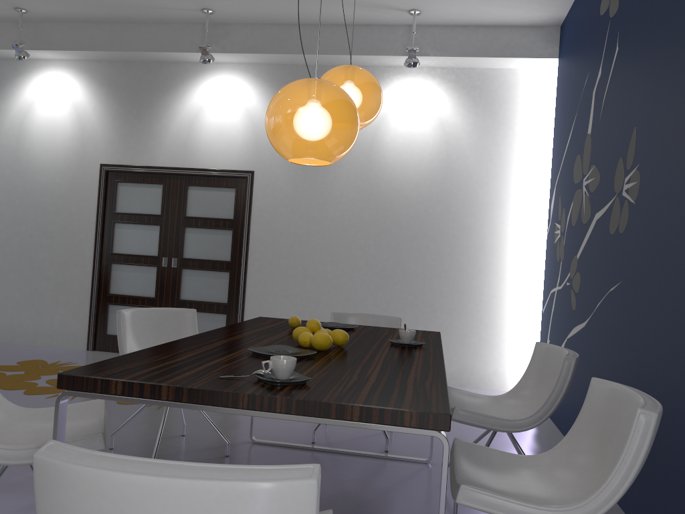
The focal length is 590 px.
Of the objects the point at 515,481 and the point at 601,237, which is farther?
the point at 601,237

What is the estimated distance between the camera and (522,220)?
19.2ft

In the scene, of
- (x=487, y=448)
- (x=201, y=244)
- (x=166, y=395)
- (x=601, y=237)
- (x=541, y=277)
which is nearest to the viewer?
(x=166, y=395)

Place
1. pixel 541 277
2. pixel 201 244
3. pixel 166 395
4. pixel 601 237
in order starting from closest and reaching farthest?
pixel 166 395 < pixel 601 237 < pixel 541 277 < pixel 201 244

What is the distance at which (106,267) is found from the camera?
6.53m

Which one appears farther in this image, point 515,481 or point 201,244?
point 201,244

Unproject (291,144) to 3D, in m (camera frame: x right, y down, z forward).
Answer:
(-0.18, -0.40, 2.12)

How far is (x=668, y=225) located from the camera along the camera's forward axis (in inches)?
105

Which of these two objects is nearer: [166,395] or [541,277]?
[166,395]

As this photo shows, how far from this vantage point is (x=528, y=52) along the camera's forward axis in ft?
18.3

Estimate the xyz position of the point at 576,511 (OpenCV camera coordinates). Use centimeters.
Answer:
(68, 74, 172)

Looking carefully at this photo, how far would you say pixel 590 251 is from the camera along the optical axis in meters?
3.97

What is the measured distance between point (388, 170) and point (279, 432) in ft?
10.1

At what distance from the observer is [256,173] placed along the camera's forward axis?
20.6 feet

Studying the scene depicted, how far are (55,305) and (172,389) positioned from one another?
5629mm

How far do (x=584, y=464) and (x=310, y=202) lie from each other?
4.51m

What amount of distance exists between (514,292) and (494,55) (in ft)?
7.51

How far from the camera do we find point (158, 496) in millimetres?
947

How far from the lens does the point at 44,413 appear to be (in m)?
2.36

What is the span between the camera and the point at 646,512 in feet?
8.86

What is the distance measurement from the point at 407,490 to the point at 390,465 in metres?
0.37

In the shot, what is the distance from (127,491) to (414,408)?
829 mm

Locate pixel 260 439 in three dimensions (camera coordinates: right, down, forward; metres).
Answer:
(-0.52, 1.16, 3.78)
